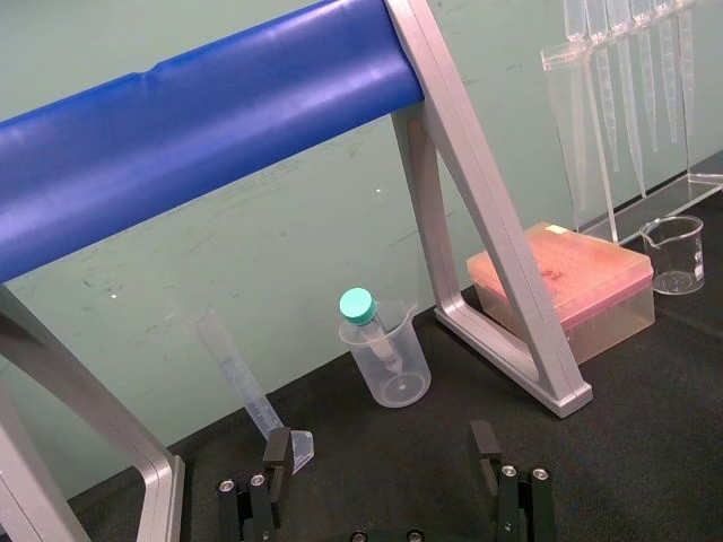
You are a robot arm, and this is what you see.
closer one (the surface at (681, 300), the surface at (185, 79)): The surface at (185, 79)
camera-to-surface at (576, 258) distance: 12.1 inches
the surface at (565, 86) depth value: 10.9 inches
the surface at (572, 359) depth estimate: 10.2 inches
the surface at (705, 203) depth estimate: 15.2 inches
camera range to the surface at (355, 28): 9.5 inches
3D dist the surface at (576, 258) to the surface at (572, 359): 3.2 inches
the surface at (565, 86) ↔ the surface at (681, 300) distance: 6.6 inches
